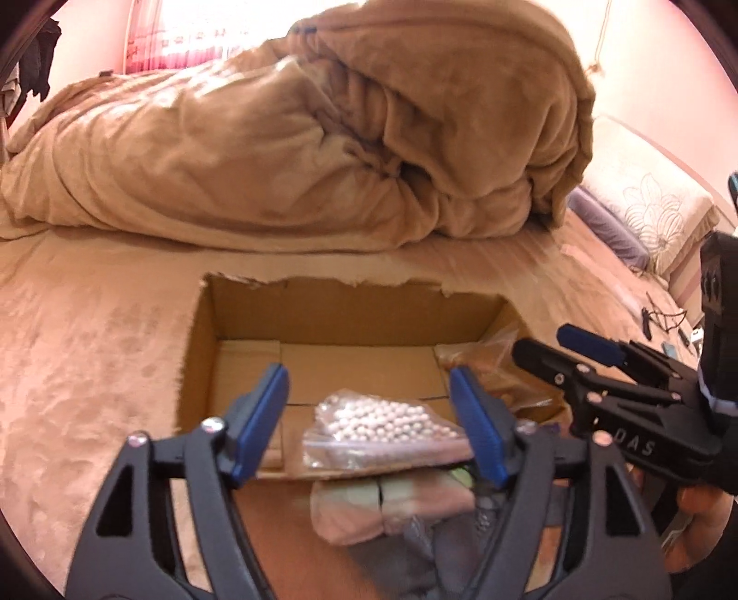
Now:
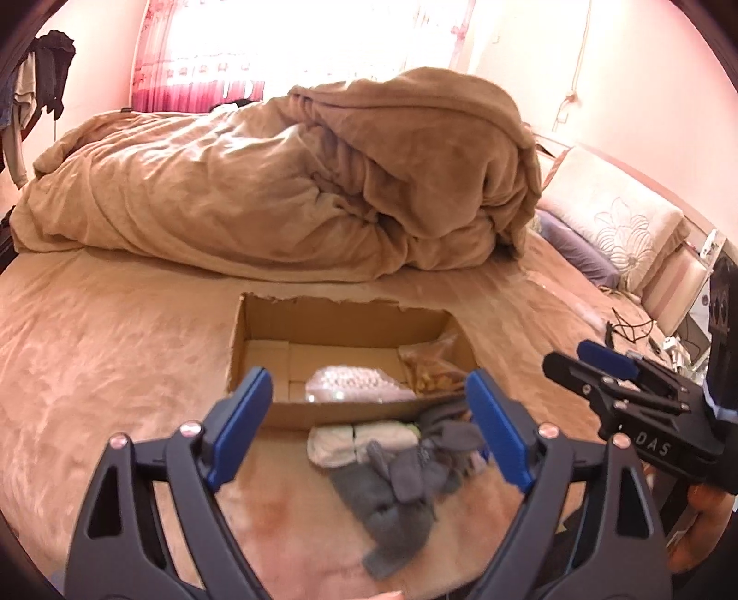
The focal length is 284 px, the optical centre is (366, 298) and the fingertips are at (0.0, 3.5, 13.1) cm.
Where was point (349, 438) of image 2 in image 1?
[374, 503]
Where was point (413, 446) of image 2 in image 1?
[469, 511]
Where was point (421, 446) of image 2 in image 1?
[478, 509]
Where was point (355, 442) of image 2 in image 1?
[383, 509]
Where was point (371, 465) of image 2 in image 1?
[406, 540]
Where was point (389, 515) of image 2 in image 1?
[430, 596]
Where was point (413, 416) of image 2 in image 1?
[464, 460]
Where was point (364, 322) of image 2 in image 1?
[389, 312]
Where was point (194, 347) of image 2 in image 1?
[153, 351]
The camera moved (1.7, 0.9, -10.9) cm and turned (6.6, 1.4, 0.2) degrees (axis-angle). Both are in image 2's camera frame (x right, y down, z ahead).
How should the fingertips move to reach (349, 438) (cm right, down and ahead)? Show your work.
Match in image 1: (374, 503)
Lens distortion: too large to triangulate
Depth by eye: about 21.9 cm
Right of the camera: about -1.5 cm
Down from the camera: about 11.8 cm
Offset = (right, down, depth) - fingertips = (-1.5, 11.8, 21.9) - (0.0, 3.5, 13.1) = (-1.5, 8.3, 8.8) cm
Between the fingers? no
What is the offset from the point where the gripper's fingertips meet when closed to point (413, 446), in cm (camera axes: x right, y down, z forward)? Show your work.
Match in image 1: (469, 511)
Lens distortion: too large to triangulate
Depth by eye: about 21.2 cm
Right of the camera: about 3.9 cm
Down from the camera: about 12.4 cm
Offset = (right, down, depth) - fingertips = (3.9, 12.4, 21.2) - (0.0, 3.5, 13.1) = (3.9, 8.9, 8.1) cm
Between the fingers? no
